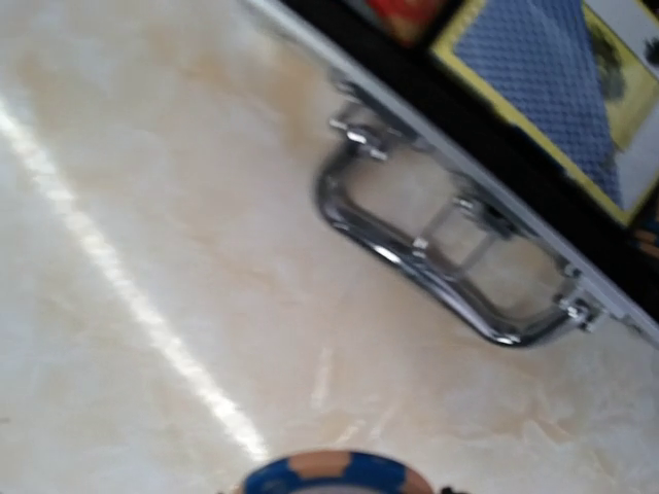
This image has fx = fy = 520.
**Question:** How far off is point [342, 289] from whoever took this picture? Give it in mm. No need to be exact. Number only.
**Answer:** 189

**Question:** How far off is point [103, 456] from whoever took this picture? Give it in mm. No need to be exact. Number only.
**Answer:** 196

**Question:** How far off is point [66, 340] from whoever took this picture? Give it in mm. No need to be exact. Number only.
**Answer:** 185

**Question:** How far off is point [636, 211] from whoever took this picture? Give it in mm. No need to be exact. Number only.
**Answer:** 167

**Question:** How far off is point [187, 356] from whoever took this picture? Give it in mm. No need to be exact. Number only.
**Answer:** 190

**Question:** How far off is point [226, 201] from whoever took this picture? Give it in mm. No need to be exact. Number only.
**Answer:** 180

